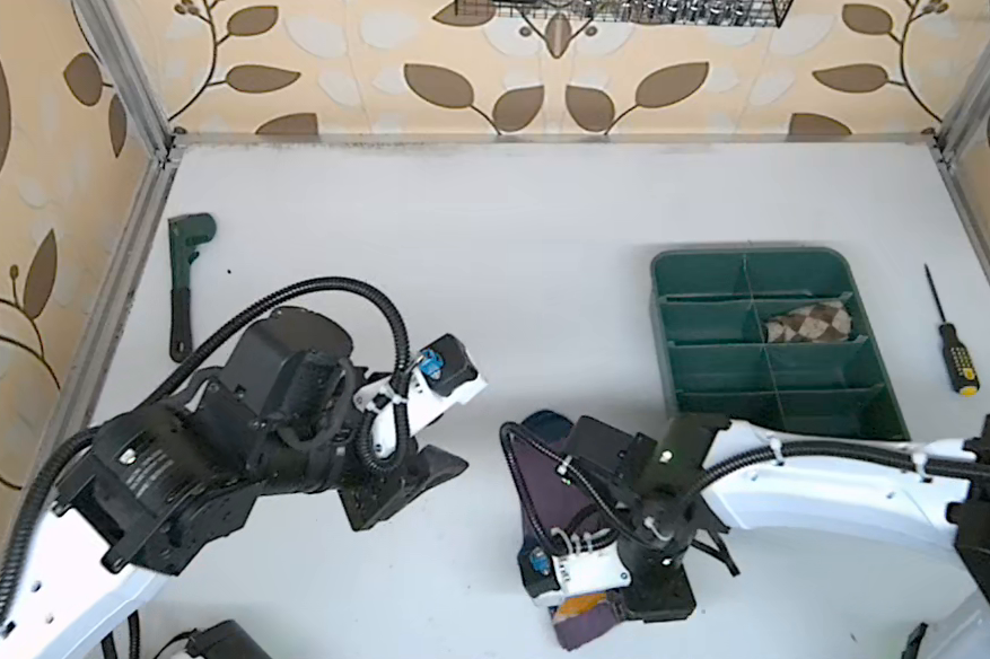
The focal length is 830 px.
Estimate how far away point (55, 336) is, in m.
0.986
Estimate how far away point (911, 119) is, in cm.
123.7
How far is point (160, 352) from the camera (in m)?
1.002
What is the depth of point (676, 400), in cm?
87.0
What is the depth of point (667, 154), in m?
1.211
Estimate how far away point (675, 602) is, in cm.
72.1
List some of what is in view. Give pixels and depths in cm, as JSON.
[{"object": "green pipe wrench black handle", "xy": [185, 230], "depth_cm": 110.1}]
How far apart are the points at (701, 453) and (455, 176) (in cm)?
68.0
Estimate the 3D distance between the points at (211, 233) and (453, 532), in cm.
52.1
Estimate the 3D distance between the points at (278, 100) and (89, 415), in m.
0.497
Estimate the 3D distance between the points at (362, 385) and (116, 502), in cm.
19.5
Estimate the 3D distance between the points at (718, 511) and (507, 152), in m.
0.713
